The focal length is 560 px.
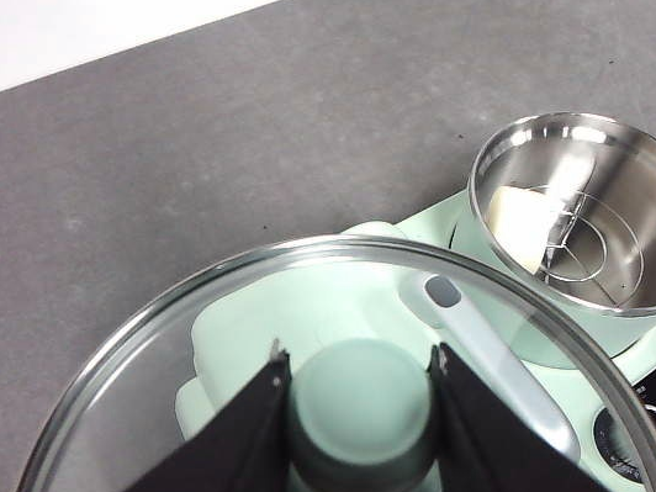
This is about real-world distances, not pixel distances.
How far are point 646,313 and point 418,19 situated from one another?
0.477 m

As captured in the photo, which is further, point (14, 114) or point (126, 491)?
point (14, 114)

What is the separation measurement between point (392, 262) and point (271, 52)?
0.506 m

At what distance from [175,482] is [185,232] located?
43.8 cm

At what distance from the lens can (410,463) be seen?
0.095 meters

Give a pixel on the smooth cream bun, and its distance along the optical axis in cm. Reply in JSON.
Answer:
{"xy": [519, 223], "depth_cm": 37.3}

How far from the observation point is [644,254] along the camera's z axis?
392mm

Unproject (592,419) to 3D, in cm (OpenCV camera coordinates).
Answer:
(17.2, 11.3, 36.0)

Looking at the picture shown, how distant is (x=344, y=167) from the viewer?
21.33 inches

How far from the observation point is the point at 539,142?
392 mm

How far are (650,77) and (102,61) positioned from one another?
0.608 metres

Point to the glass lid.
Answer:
(144, 368)

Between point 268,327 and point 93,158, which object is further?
point 93,158

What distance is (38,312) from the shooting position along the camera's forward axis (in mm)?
459

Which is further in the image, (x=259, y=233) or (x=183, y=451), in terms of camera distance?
(x=259, y=233)

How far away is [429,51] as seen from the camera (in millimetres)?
635

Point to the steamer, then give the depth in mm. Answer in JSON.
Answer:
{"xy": [593, 213], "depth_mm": 411}

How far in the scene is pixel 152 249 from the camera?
0.490 meters

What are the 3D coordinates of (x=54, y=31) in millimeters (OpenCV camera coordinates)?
(-271, -214, 573)

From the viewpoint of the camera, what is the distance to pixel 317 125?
22.47 inches
